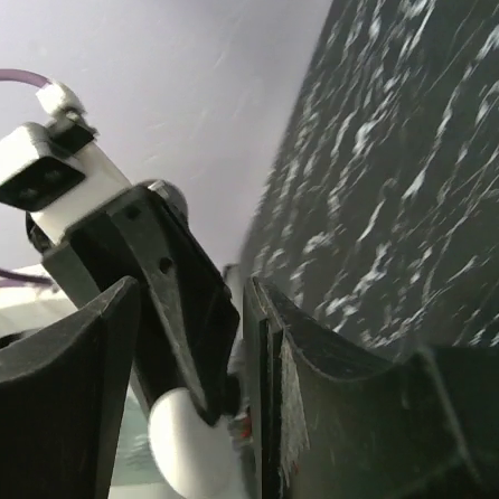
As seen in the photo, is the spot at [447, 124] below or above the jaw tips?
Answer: Above.
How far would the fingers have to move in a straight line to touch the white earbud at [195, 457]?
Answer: 89 mm.
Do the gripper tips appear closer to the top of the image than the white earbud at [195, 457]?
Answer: Yes.
